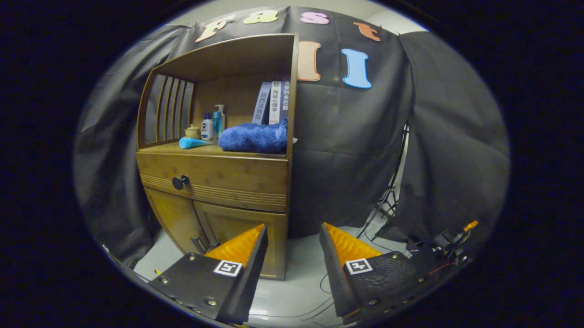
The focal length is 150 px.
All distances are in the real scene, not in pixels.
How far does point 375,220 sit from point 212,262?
144.3 centimetres

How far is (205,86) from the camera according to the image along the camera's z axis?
1.811 feet

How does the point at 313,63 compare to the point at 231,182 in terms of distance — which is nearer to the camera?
the point at 231,182

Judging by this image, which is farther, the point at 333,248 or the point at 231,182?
the point at 231,182

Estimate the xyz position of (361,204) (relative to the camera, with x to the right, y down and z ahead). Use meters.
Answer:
(0.433, 0.261, 0.897)

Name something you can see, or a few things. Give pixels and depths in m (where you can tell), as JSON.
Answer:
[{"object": "light-stand tripod", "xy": [388, 200]}, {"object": "folded blue towel", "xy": [253, 138], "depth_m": 0.302}, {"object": "light blue tube", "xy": [194, 143], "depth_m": 0.355}, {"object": "dark round knob", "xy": [179, 182], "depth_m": 0.296}, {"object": "wooden cabinet", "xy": [214, 182], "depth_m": 0.328}, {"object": "wooden top shelf", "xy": [232, 52]}]

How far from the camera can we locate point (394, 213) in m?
0.876

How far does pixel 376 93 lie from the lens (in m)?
0.606

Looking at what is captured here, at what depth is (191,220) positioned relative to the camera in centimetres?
38.0

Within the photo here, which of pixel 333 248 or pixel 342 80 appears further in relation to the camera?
pixel 342 80

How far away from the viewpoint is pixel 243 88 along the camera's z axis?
22.70 inches

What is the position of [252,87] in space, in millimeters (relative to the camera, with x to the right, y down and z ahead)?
(-199, -444, 578)

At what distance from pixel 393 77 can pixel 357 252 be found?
96.7 cm

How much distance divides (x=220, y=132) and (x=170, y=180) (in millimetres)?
353

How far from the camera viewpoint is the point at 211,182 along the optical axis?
32.8cm

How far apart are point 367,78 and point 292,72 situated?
0.593 metres

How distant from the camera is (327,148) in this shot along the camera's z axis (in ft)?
2.355

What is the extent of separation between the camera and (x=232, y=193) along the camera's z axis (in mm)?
338
